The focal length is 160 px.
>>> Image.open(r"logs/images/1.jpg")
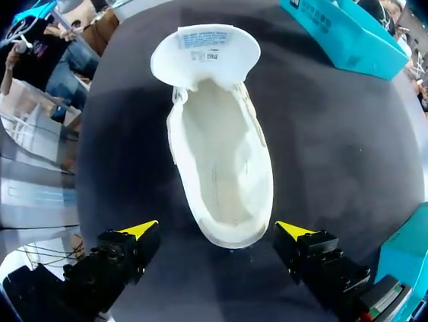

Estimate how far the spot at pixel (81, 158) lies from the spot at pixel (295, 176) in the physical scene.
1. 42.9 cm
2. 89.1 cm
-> 1. 42.9 cm
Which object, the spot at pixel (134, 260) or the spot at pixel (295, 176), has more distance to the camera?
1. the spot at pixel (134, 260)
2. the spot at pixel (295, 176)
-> 2. the spot at pixel (295, 176)
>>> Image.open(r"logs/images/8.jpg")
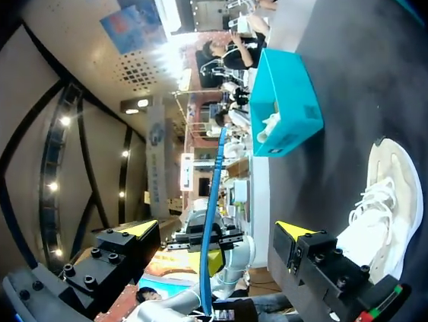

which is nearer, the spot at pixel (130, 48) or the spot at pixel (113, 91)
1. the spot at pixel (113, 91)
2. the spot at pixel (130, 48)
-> 2. the spot at pixel (130, 48)
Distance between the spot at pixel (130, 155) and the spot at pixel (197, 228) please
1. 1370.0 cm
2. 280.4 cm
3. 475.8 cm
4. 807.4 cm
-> 4. 807.4 cm
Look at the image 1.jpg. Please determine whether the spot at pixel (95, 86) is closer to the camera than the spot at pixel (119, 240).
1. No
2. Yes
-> 1. No
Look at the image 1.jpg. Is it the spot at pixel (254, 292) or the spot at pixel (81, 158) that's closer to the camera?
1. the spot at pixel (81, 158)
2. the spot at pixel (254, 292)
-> 2. the spot at pixel (254, 292)
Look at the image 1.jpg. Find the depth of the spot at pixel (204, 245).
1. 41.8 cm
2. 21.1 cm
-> 2. 21.1 cm
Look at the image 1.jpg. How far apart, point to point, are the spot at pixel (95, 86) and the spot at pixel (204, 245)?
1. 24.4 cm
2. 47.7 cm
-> 2. 47.7 cm
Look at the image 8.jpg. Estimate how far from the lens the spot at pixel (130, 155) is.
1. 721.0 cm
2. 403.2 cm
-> 1. 721.0 cm
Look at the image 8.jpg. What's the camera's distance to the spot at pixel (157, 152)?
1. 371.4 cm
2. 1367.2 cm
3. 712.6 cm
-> 3. 712.6 cm
